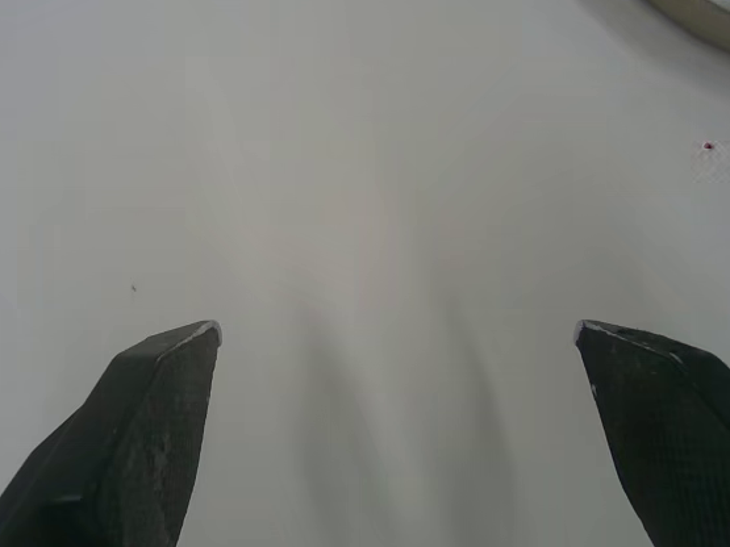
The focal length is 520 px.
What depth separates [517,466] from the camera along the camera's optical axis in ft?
0.447

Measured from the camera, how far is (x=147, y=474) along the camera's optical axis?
6.4 cm

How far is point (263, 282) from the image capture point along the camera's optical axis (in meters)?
0.157

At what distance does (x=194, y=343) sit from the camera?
0.280ft

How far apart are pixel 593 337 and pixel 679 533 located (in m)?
0.035

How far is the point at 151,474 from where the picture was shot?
65 mm

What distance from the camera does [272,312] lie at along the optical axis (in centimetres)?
15.4

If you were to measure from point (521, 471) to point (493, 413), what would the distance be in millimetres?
16

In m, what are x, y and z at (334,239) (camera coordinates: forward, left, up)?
(0.158, 0.009, 0.010)

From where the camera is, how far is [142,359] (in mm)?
72

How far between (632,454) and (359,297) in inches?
3.40

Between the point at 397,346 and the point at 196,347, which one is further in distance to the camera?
the point at 397,346

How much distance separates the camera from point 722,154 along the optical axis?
154 millimetres

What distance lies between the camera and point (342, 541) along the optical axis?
0.133 metres

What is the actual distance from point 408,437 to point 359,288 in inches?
1.74

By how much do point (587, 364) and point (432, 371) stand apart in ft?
0.176

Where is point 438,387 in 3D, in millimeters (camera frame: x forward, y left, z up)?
(143, -20, -31)

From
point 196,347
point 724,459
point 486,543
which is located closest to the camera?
point 724,459

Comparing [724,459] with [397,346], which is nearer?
[724,459]

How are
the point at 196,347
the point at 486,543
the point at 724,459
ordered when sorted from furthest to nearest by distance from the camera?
1. the point at 486,543
2. the point at 196,347
3. the point at 724,459

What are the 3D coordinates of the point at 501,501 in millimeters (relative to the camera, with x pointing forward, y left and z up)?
(134, -36, -59)
